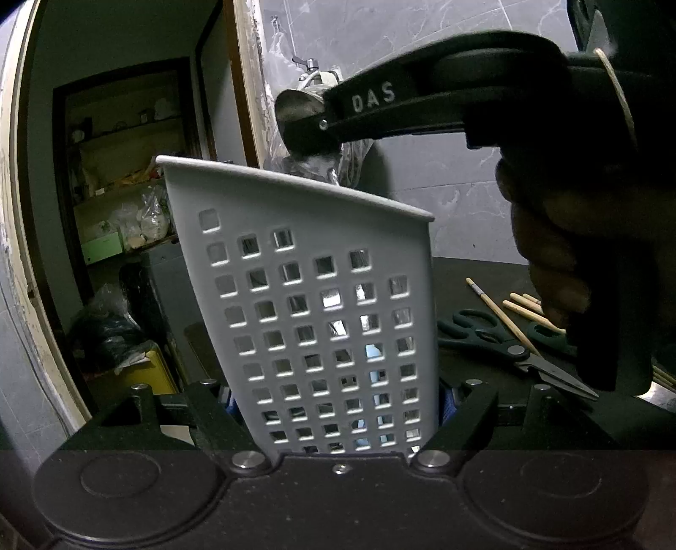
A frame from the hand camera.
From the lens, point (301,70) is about 62.8 centimetres away.
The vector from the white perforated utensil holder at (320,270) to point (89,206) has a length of 207.6 centimetres.
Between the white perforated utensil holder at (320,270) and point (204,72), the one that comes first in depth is the white perforated utensil holder at (320,270).
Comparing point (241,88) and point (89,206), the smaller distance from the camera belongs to point (241,88).
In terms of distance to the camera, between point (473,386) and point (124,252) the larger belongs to point (124,252).
